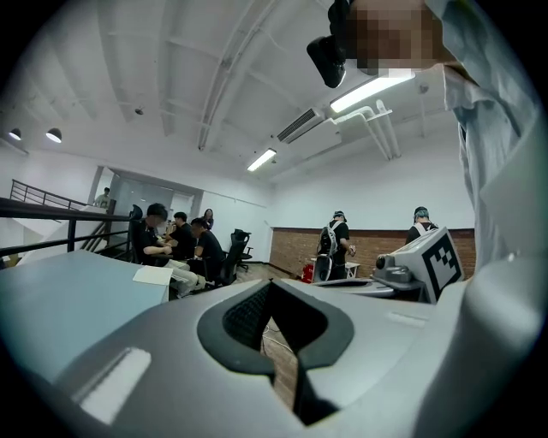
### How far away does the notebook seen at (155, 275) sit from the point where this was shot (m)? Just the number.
0.60

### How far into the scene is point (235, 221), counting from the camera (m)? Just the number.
3.96

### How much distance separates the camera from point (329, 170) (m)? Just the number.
2.99

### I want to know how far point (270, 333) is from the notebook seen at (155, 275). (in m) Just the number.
1.33

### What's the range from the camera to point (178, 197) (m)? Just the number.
4.23

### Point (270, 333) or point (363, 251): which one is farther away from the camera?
point (363, 251)

